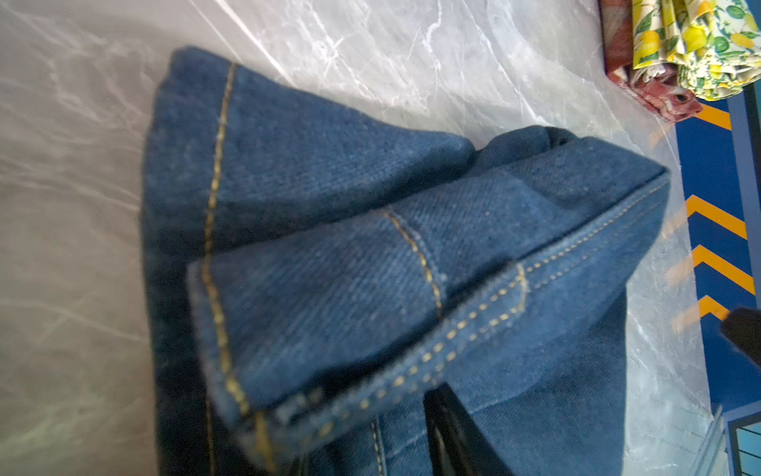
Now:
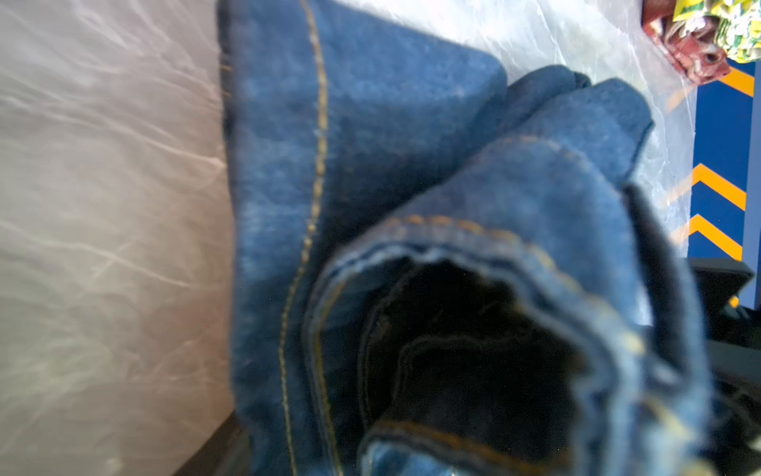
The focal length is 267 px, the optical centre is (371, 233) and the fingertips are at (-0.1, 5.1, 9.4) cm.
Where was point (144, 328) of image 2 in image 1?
[91, 385]
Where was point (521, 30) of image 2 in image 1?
[484, 85]
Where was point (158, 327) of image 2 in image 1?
[107, 384]
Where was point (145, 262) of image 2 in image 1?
[99, 317]
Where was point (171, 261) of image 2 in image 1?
[126, 315]
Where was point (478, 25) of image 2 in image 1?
[441, 83]
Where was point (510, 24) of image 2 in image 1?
[472, 81]
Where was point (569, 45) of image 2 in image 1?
[534, 95]
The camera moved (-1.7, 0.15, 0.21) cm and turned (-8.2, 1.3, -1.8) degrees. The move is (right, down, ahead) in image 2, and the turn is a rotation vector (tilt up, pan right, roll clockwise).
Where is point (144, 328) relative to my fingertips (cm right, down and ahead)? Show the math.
Same point in image 1: (91, 385)
Lens distortion: small
Corrected for the turn = (91, 385) rotated by (8.2, -1.3, 1.8) degrees = (93, 332)
Parallax in x = 93 - 144 = -51 px
Pixels from centre = 93 - 371 = -278 px
Depth = (focal length * move right - pixels from centre * move ahead) / parallax = (267 * (-1.7) - (-278) * 0.21) / (-51) = (-453.9 - (-58.38)) / (-51) = -395.52 / (-51) = 7.8 cm
Right of the camera: about -6.6 cm
Down from the camera: about 2.6 cm
Offset = (right, down, depth) - fingertips = (-6.6, 2.6, 7.8) - (-0.1, 5.1, 9.4) = (-6.5, -2.5, -1.6) cm
Between the fingers? no
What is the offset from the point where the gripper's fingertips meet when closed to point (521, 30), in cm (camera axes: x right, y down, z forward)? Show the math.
Same point in image 1: (484, 85)
Lens distortion: small
Corrected for the turn = (484, 85) rotated by (8.2, -1.3, 1.8) degrees = (493, 36)
Parallax in x = 493 - 521 = -28 px
Pixels from centre = 493 - 371 = 122 px
Depth = (focal length * move right - pixels from centre * move ahead) / parallax = (267 * (-1.7) - 122 * 0.21) / (-28) = (-453.9 - 25.62) / (-28) = -479.52 / (-28) = 17.1 cm
Right of the camera: about 9.7 cm
Down from the camera: about -12.2 cm
Offset = (right, down, depth) - fingertips = (9.7, -12.2, 17.1) - (-0.1, 5.1, 9.4) = (9.8, -17.3, 7.7) cm
Between the fingers? no
